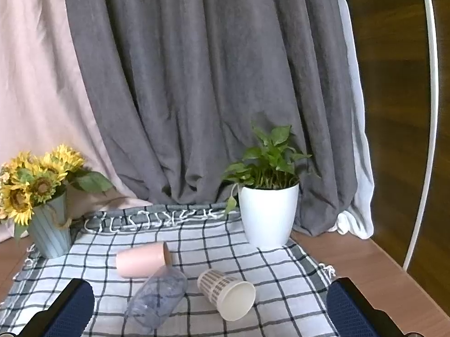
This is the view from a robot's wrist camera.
Query: Would the left arm have the shorter reach to the pink cup near 138,261, if arms stood at the photo's left and right edges?
Result: Yes.
Query: If y grows downward from the top of the photo, does the patterned paper cup near 232,295 have a smaller y than the white potted plant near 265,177?
Result: No.
